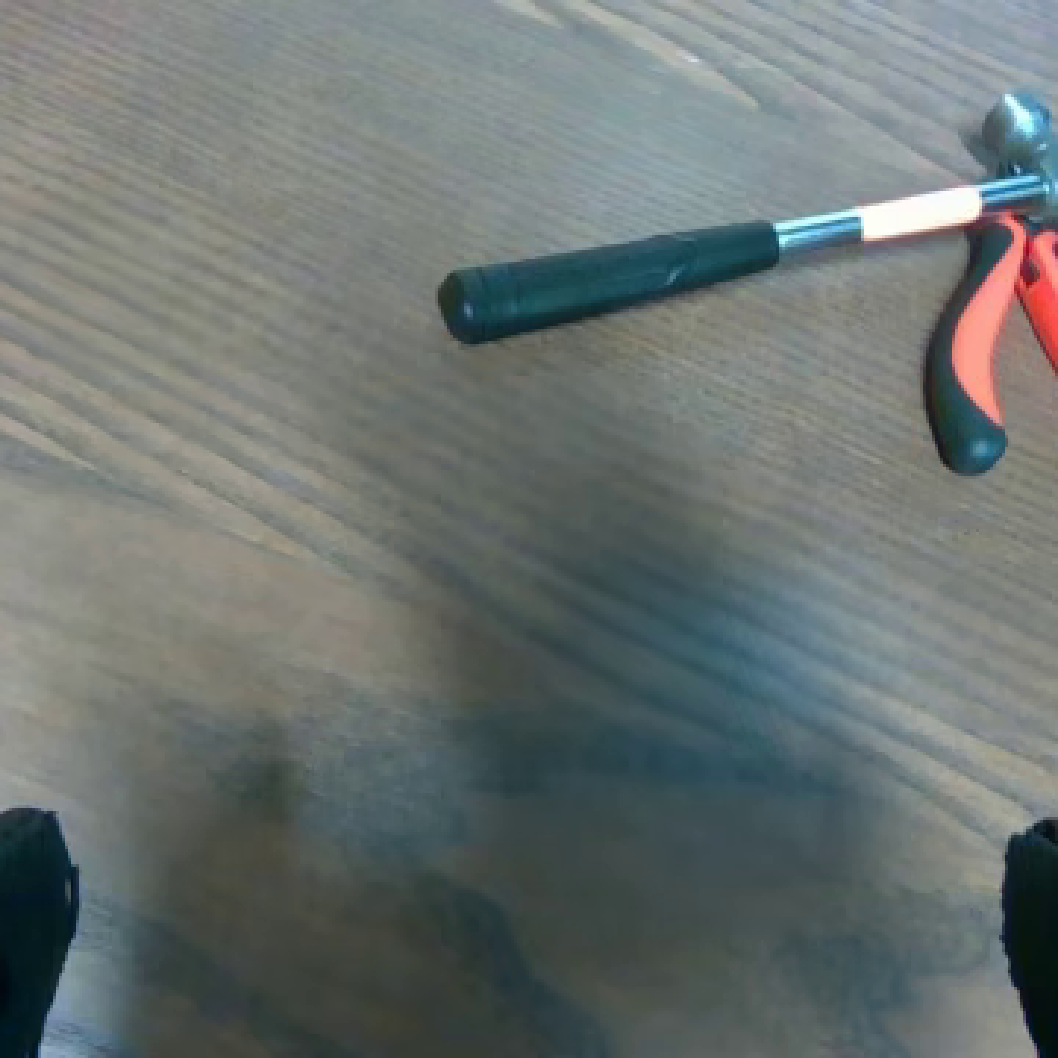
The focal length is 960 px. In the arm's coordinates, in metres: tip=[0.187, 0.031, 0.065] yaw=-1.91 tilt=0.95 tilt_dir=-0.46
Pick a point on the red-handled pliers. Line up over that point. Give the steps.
Red-handled pliers: at (1015, 254)
Going straight down, the gripper lands at: (456, 935)
Error right in the picture ≈ 0.134 m
Error up in the picture ≈ 0.164 m
Picture right, in the arm's axes = (cos(yaw), sin(yaw)) = (cos(-1.91), sin(-1.91)) = (-0.333, -0.943)
Picture up, in the arm's axes = (-sin(yaw), cos(yaw)) = (0.943, -0.333)
Move = error right × picture right + error up × picture up = 0.134 × (-0.333, -0.943) + 0.164 × (0.943, -0.333) = (0.110, -0.181) m
New position = tip + move = (0.187, 0.031) + (0.110, -0.181) = (0.297, -0.150) m
Distance to move = √(0.110² + (-0.181)²) = 0.212 m
Lined up to begin with (within 0.02 m)? 0.212 ≥ 0.02, so no
